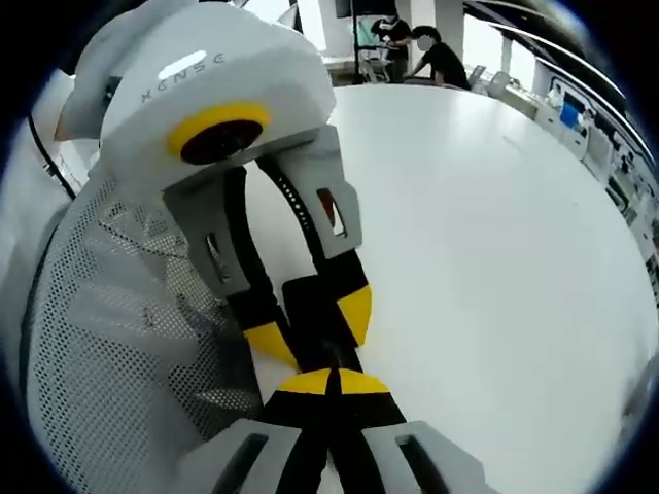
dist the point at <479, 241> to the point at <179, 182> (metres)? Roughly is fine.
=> 0.24 metres
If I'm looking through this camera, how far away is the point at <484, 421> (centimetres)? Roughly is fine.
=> 10 centimetres
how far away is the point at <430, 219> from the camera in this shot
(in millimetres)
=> 202 millimetres
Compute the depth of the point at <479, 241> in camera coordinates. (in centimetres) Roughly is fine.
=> 18 centimetres
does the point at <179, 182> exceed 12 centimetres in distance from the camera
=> no
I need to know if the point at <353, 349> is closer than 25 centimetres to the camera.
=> yes
